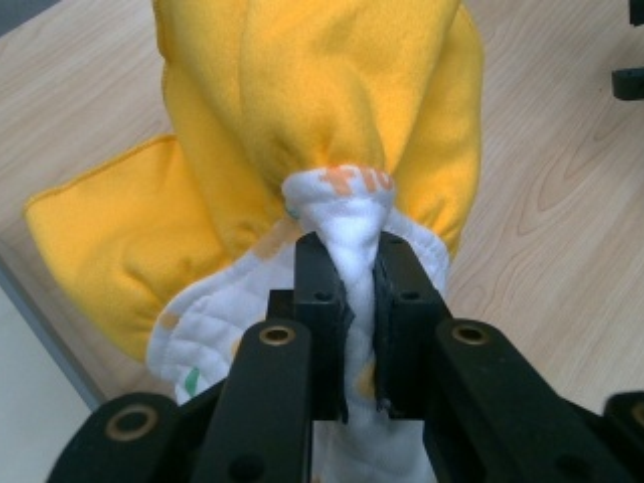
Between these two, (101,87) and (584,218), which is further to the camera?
(101,87)

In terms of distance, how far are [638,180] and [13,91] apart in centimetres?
52.4

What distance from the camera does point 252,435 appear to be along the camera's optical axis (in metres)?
0.052

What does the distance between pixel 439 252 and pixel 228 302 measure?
58 millimetres

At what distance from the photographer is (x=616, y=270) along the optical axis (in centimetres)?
32.0

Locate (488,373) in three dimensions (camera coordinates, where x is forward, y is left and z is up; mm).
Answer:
(63, -24, -19)

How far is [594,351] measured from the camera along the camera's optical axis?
0.971 ft

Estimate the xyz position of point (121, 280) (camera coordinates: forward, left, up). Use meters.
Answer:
(0.134, 0.063, -0.012)

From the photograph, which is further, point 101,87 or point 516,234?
point 101,87

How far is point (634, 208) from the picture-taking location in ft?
1.120

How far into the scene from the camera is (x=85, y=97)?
363 millimetres

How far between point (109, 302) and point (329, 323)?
0.299ft

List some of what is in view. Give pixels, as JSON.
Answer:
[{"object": "yellow cloth", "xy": [320, 91]}]

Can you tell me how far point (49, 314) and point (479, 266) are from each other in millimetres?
282

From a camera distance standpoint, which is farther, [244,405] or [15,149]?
[15,149]

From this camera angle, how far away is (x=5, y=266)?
0.709 ft

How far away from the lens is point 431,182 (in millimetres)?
125

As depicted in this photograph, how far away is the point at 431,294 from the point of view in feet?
0.257
